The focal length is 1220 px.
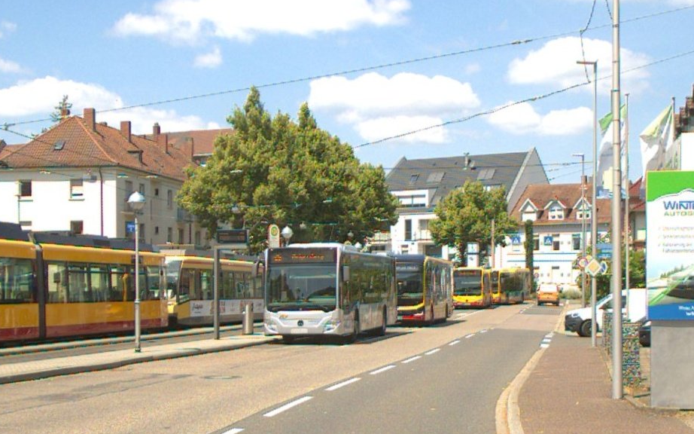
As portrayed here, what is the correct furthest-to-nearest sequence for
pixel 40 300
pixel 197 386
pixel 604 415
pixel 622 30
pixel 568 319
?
1. pixel 568 319
2. pixel 40 300
3. pixel 197 386
4. pixel 622 30
5. pixel 604 415

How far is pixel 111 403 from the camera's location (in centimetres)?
1686

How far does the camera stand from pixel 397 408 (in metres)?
16.9

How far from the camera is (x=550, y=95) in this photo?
107 ft

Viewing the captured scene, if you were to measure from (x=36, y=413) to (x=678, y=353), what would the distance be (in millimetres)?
8474

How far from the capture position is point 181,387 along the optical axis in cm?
2020

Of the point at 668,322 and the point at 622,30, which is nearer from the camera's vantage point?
the point at 668,322

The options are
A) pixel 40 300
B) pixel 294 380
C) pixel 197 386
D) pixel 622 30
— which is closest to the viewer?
pixel 622 30

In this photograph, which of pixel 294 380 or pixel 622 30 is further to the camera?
pixel 294 380

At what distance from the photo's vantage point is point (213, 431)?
1379 centimetres

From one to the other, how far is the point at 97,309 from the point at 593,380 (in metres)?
22.4

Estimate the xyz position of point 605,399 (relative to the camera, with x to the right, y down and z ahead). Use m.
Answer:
(3.78, 2.55, 17.68)

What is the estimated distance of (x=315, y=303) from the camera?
124 feet

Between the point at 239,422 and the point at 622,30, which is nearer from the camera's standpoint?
the point at 239,422

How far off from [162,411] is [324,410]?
2.22 metres

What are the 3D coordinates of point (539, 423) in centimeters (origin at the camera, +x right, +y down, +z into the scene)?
(244, 249, 1534)

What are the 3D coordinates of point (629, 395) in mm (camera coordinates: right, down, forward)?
(4137, 2484, 17694)

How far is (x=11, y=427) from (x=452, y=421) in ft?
17.7

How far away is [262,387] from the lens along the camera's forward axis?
20203mm

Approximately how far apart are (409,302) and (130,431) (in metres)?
43.3

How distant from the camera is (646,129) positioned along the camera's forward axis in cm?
3935

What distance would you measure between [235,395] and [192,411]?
2.56m

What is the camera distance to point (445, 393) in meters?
19.8
